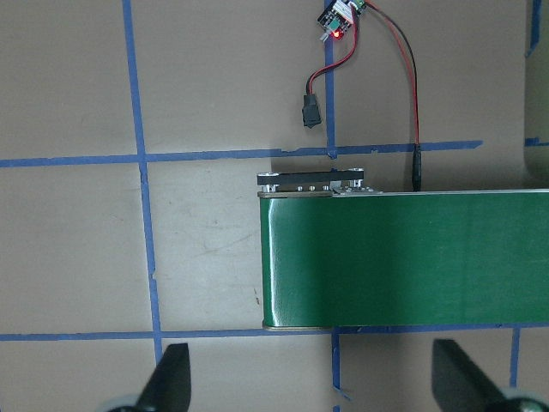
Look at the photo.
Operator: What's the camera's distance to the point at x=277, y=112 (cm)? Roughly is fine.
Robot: 49
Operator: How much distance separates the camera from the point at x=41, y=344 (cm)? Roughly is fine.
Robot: 55
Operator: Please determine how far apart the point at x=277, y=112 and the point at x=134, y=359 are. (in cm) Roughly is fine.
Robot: 39
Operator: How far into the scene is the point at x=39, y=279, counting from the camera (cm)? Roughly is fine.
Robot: 54
